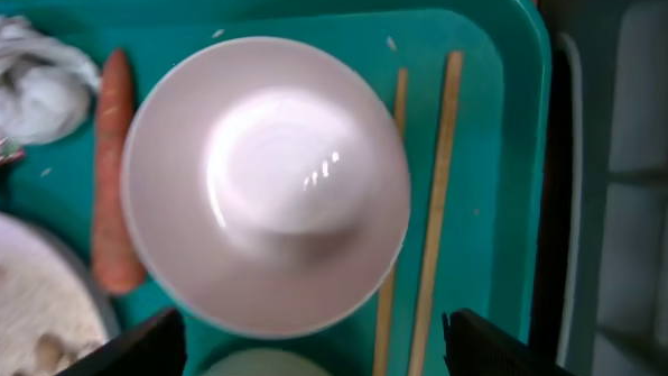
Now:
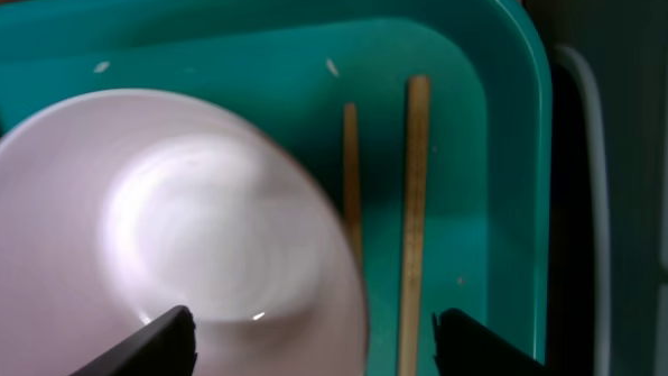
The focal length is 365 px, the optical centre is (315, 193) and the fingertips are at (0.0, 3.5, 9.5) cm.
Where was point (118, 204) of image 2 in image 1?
[217, 136]
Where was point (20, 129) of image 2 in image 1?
[176, 69]
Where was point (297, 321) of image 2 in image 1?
[343, 237]
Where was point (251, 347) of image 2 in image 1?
[302, 255]
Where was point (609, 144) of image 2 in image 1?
[584, 97]
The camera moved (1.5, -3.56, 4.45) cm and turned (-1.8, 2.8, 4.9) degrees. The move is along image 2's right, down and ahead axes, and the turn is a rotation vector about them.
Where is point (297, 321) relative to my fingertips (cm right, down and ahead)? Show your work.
Same point in image 1: (343, 237)
Lens distortion: small
With the camera's turn undone = (343, 237) rotated by (1.8, -2.8, -4.9) degrees = (328, 224)
Disparity in y = 224 - 321 = -97 px
Pixels from centre = 224 - 193 = 31 px
Depth = (focal length · move down - pixels from centre · move ahead) / disparity = (365 · (-3.56) - 31 · 4.45) / (-97) = (-1299.4 - 137.95) / (-97) = -1437.35 / (-97) = 14.8 cm
Right of the camera = (x - centre x) · depth / focal length = (297 - 315) · 14.8 / 365 = -0.7 cm
Down from the camera = (y - centre y) · depth / focal length = (321 - 193) · 14.8 / 365 = 5.2 cm
From the fingertips = (right, down, depth) - fingertips = (-0.7, 5.2, 14.8) - (0.0, 3.5, 9.5) = (-0.7, 1.7, 5.3) cm
Between the fingers? no
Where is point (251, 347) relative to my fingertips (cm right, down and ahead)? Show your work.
Same point in image 1: (302, 255)
Lens distortion: small
With the camera's turn undone = (302, 255) rotated by (1.8, -2.8, -4.9) degrees = (289, 245)
Disparity in y = 245 - 347 = -102 px
Pixels from centre = 245 - 193 = 52 px
Depth = (focal length · move down - pixels from centre · move ahead) / disparity = (365 · (-3.56) - 52 · 4.45) / (-102) = (-1299.4 - 231.4) / (-102) = -1530.8 / (-102) = 15.0 cm
Right of the camera = (x - centre x) · depth / focal length = (251 - 315) · 15.0 / 365 = -2.6 cm
Down from the camera = (y - centre y) · depth / focal length = (347 - 193) · 15.0 / 365 = 6.3 cm
From the fingertips = (right, down, depth) - fingertips = (-2.6, 6.3, 15.0) - (0.0, 3.5, 9.5) = (-2.6, 2.8, 5.5) cm
Between the fingers? no
